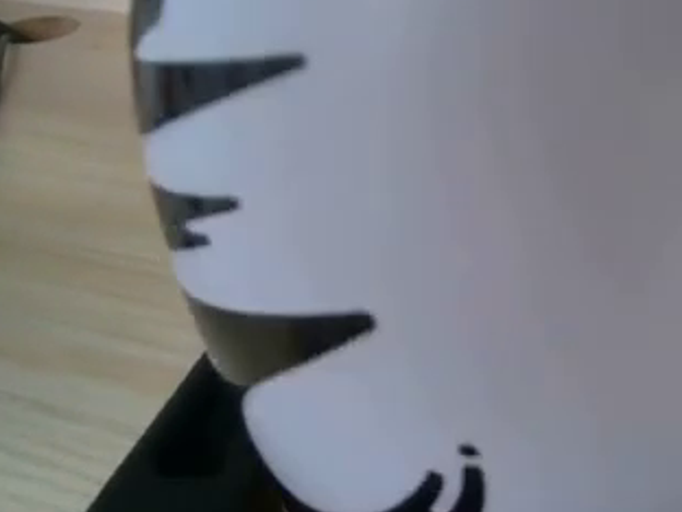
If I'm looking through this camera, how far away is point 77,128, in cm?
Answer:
40.5 centimeters.
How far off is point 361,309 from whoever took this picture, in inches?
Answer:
Somewhere near 2.3 inches.
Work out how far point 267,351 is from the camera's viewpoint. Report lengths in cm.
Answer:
The camera is 6.6 centimeters from point 267,351.
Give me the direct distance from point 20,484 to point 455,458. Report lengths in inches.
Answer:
It comes to 8.0 inches.
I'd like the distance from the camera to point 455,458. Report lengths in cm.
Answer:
I'd say 6.1 centimeters.
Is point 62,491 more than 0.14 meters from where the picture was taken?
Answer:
Yes
